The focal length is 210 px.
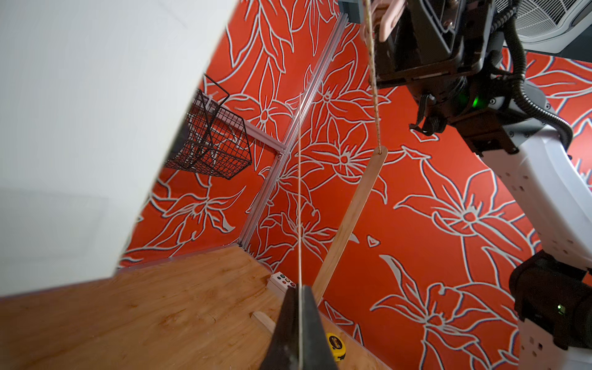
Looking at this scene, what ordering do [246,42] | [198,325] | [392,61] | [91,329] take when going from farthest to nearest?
[246,42] > [198,325] > [91,329] > [392,61]

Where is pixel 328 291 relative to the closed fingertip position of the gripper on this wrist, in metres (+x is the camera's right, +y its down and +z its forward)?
(0.103, 0.320, 0.636)

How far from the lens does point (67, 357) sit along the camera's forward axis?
0.282m

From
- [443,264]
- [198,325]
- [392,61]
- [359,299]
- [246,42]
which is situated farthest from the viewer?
[359,299]

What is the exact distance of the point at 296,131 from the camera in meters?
0.838

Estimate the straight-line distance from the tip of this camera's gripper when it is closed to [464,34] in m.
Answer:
0.235

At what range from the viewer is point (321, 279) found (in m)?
0.436

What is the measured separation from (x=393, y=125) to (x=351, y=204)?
0.419 metres

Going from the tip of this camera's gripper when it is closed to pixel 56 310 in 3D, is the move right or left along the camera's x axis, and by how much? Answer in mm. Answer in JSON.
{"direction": "left", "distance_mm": 380}

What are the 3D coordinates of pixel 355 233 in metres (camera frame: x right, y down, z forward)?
(0.195, 0.176, 0.719)

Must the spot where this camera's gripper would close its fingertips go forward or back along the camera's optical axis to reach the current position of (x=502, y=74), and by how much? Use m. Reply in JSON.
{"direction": "forward", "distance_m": 0.118}

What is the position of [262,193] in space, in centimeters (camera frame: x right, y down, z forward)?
(-15.1, 5.4, 84.9)

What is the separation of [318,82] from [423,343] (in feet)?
2.939

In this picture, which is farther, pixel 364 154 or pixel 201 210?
pixel 364 154

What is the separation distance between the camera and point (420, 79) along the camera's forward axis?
0.696ft

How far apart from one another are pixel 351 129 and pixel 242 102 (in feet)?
1.313

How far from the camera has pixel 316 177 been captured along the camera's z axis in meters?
0.798

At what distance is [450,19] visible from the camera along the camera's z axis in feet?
0.589

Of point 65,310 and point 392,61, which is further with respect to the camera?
point 65,310

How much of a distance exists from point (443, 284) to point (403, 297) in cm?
12.0

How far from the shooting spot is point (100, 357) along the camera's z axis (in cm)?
29.8

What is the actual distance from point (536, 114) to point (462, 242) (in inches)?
19.81

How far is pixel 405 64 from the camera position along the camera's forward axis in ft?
0.677

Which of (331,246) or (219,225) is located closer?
(331,246)

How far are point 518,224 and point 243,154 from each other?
2.630ft

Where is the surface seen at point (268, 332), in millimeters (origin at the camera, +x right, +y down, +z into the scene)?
(-71, 330, 475)

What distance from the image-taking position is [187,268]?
54.5 centimetres
